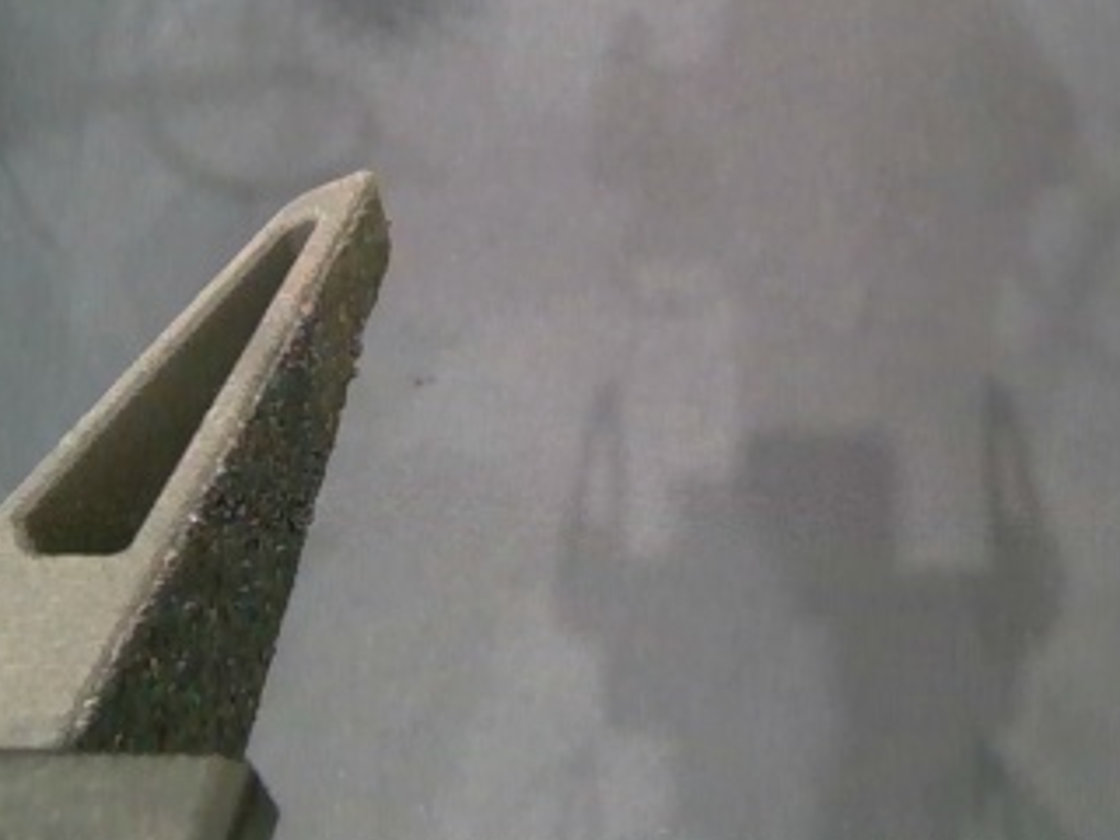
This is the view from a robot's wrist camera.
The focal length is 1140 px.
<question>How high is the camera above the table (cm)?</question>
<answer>31.1</answer>
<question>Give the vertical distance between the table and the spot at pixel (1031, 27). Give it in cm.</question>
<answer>0.0</answer>
